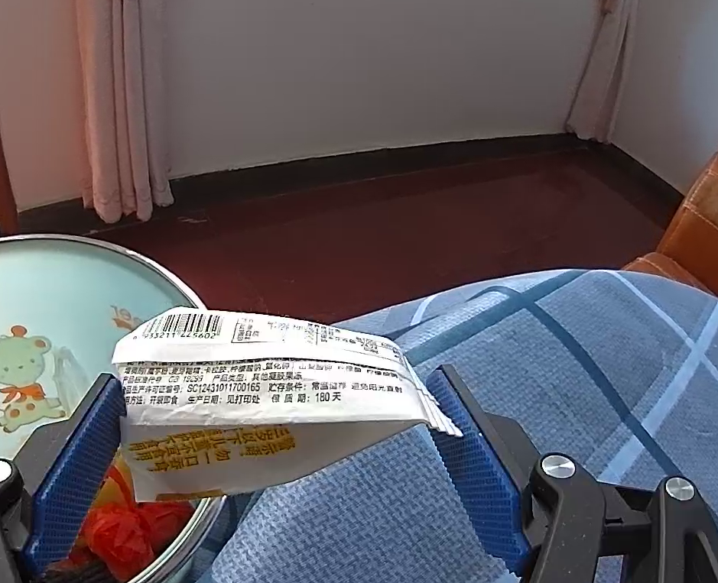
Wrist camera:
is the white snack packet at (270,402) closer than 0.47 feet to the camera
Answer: yep
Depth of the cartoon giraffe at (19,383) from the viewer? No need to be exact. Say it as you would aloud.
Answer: one foot
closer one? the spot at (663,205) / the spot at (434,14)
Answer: the spot at (434,14)
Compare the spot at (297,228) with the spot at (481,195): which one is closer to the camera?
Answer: the spot at (297,228)
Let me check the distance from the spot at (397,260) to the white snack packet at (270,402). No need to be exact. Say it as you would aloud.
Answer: four feet
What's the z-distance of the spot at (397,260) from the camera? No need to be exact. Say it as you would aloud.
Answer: four feet
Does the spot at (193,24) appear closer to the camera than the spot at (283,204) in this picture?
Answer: yep
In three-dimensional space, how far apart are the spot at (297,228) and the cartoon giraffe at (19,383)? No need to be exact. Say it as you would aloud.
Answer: four feet
